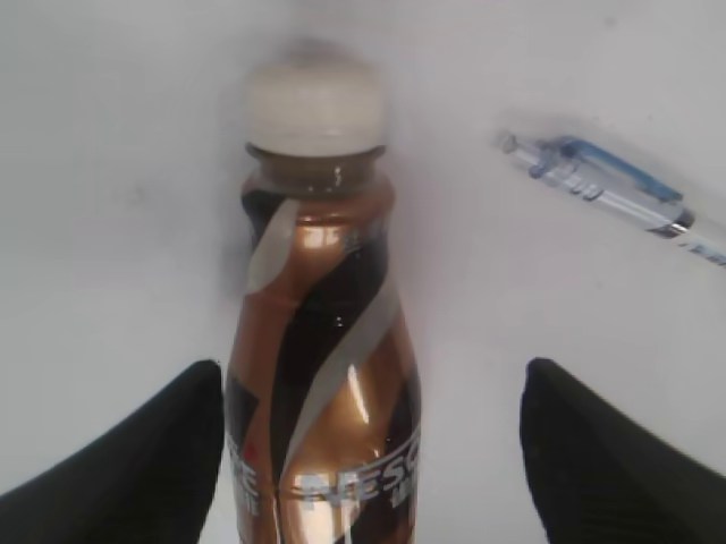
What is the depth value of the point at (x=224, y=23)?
5.6 inches
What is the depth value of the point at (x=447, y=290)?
7.3 inches
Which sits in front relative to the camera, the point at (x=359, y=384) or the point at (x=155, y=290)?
the point at (x=359, y=384)
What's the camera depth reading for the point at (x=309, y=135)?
4.6 inches
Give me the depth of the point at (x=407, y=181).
6.5 inches
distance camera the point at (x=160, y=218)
6.5 inches
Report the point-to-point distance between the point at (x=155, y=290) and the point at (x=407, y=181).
3.4 inches
